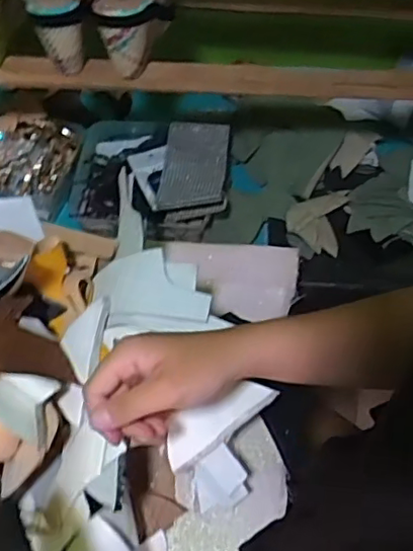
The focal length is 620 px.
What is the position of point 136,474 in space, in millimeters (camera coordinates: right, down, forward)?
(-68, 192, 594)

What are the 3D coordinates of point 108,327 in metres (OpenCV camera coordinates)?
(-0.089, 0.047, 0.558)

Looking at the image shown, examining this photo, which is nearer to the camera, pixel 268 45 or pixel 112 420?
pixel 112 420

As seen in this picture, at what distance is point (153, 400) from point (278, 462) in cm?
26.9

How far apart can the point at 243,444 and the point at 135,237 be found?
0.765ft

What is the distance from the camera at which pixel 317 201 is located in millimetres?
927

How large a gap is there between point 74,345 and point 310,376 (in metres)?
0.22

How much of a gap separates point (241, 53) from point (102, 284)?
0.66 m

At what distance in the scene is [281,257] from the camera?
0.74 metres

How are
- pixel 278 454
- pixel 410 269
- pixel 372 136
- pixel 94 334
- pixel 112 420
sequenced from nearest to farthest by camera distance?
1. pixel 112 420
2. pixel 94 334
3. pixel 278 454
4. pixel 410 269
5. pixel 372 136

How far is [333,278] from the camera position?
864 mm

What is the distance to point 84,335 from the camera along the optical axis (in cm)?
56.4

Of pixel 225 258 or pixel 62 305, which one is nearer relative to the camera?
pixel 62 305

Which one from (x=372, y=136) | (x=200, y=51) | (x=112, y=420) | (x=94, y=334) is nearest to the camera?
(x=112, y=420)

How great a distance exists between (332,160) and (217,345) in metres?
0.60

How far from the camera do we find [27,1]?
676mm

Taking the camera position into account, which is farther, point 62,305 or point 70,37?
point 70,37

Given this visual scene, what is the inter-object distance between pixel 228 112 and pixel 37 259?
569 mm

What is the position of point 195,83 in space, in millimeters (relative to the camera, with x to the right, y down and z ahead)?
(-13, -233, 748)

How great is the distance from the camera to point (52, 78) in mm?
741

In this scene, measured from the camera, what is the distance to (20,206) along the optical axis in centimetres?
61.5

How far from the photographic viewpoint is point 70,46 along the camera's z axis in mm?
692

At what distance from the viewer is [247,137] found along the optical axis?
0.97 meters
